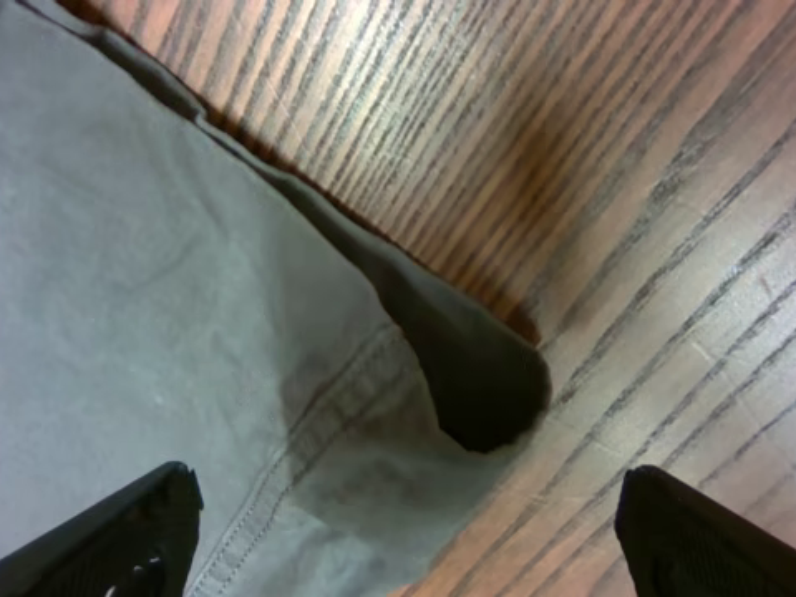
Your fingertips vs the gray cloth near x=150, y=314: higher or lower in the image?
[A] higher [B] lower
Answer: [B]
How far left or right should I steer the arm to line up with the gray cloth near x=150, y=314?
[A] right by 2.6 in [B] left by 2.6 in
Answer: [B]
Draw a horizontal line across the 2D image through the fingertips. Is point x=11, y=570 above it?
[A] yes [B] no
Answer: [B]
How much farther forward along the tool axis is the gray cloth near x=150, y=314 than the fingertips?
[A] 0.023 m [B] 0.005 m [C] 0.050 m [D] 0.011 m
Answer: [C]
